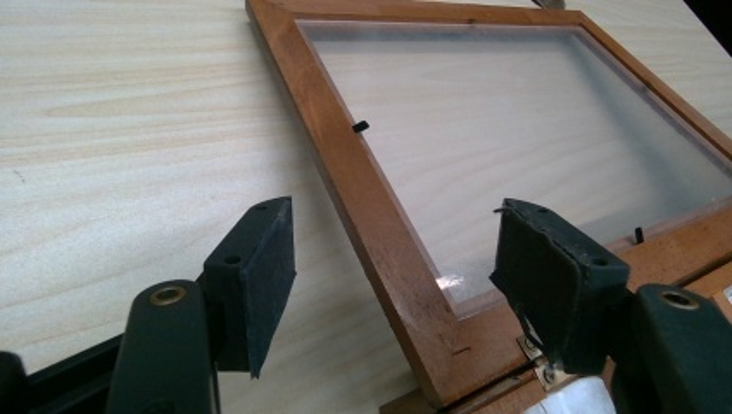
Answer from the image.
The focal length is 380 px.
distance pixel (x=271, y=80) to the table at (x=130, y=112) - 0.063m.
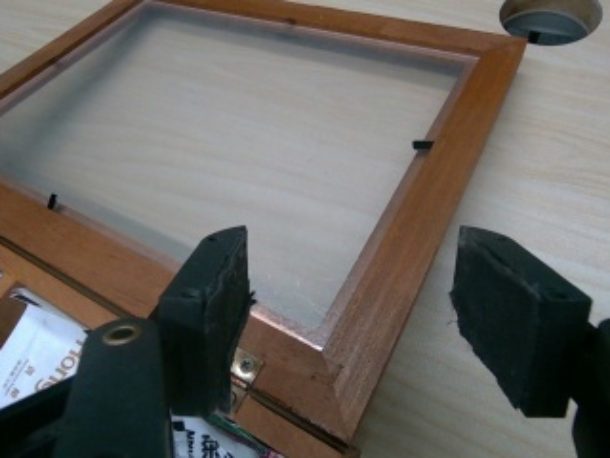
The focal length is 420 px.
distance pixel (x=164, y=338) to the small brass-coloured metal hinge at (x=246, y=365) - 0.052m.
